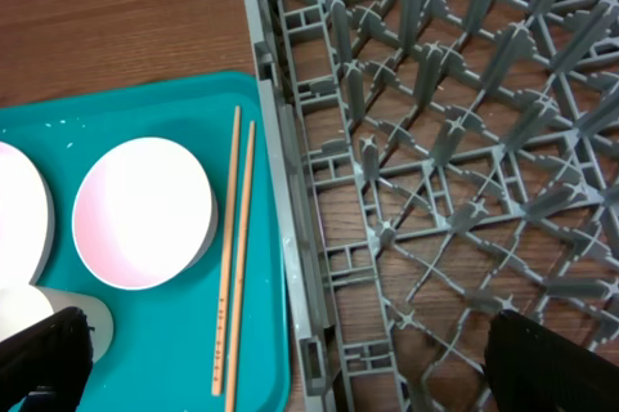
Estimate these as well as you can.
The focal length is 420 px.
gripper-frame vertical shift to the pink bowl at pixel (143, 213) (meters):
0.108 down
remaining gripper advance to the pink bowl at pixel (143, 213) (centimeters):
24.8
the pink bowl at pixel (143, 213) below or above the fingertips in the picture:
above
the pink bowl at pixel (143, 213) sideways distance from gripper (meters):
0.128 left
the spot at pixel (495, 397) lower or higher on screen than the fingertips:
lower
